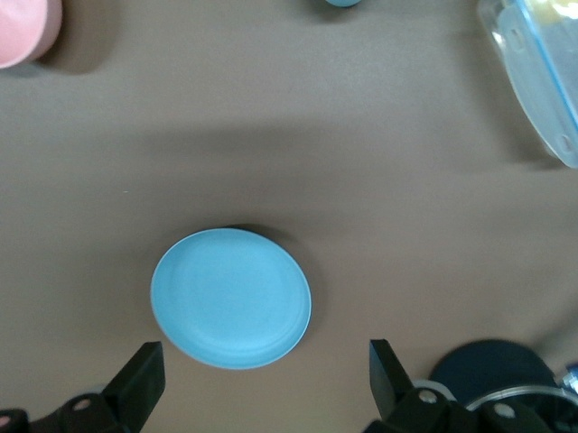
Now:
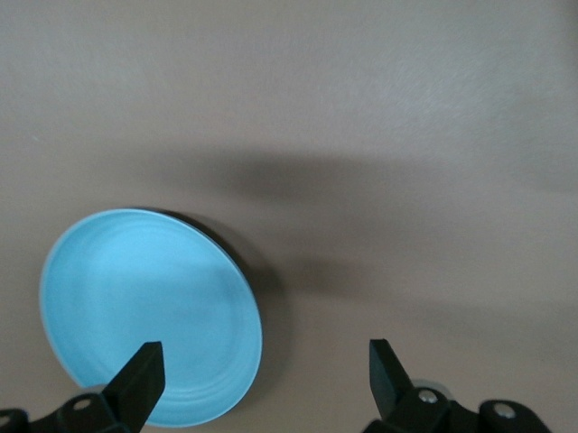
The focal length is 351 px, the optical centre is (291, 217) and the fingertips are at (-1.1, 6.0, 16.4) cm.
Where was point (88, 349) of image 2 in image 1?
[183, 329]
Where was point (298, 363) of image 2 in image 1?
[334, 302]
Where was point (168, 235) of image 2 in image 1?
[227, 241]
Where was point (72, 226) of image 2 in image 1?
[164, 256]
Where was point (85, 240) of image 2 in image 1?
[173, 259]
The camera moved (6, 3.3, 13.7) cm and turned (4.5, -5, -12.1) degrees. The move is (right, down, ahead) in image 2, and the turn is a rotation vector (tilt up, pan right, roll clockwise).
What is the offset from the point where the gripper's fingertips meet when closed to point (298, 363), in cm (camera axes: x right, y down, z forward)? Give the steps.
Same point in image 1: (334, 302)
Lens distortion: small
With the camera's turn undone = (334, 302) rotated by (-4.5, 5, 12.1) degrees = (344, 344)
Disparity in x = 344 - 298 = 46 px
Pixels from centre = 344 - 291 = 53 px
Depth = (focal length * move right - pixels from centre * move ahead) / disparity = (351 * 6 - 53 * 13.7) / 46 = (2106 - 726.1) / 46 = 1379.9 / 46 = 30.0 cm
Right of the camera = (x - centre x) * depth / focal length = (298 - 291) * 30.0 / 351 = 0.6 cm
Down from the camera = (y - centre y) * depth / focal length = (363 - 217) * 30.0 / 351 = 12.5 cm
Offset = (right, down, depth) - fingertips = (0.6, 12.5, 30.0) - (-1.1, 6.0, 16.4) = (1.7, 6.5, 13.6) cm
Between the fingers? no
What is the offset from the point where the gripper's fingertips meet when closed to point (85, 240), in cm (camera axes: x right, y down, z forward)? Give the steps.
Same point in image 1: (173, 259)
Lens distortion: small
With the camera's turn undone = (173, 259) rotated by (-4.5, 5, 12.1) degrees = (196, 263)
Disparity in x = 196 - 85 = 111 px
Pixels from centre = 196 - 291 = -95 px
Depth = (focal length * move right - pixels from centre * move ahead) / disparity = (351 * 6 - (-95) * 13.7) / 111 = (2106 - (-1301.5)) / 111 = 3407.5 / 111 = 30.7 cm
Right of the camera ~ -18.2 cm
Down from the camera ~ 2.0 cm
Offset = (right, down, depth) - fingertips = (-18.2, 2.0, 30.7) - (-1.1, 6.0, 16.4) = (-17.1, -4.0, 14.3) cm
Between the fingers? no
